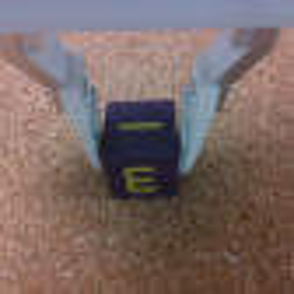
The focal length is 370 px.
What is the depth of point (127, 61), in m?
0.260
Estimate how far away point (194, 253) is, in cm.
17.5
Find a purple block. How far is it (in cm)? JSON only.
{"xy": [138, 152], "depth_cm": 16.8}
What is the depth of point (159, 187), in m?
0.191
